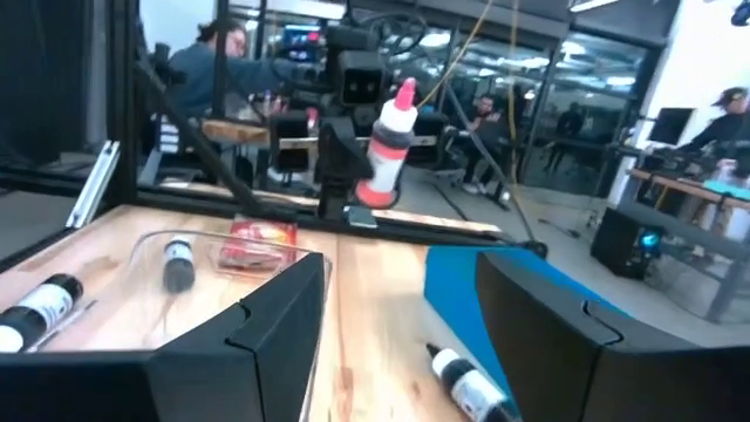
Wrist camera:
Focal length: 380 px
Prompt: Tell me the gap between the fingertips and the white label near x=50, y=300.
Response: It measures 388 mm.

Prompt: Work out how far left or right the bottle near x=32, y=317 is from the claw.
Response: Best guess: 301 mm left.

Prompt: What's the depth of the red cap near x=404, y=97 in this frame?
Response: It's 299 mm away.

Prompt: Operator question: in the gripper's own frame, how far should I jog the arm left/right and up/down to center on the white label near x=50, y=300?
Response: It's 304 mm left and 144 mm down.

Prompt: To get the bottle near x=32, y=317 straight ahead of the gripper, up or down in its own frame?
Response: Move the gripper down.

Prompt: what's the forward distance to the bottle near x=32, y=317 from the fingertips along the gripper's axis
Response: Still 170 mm.

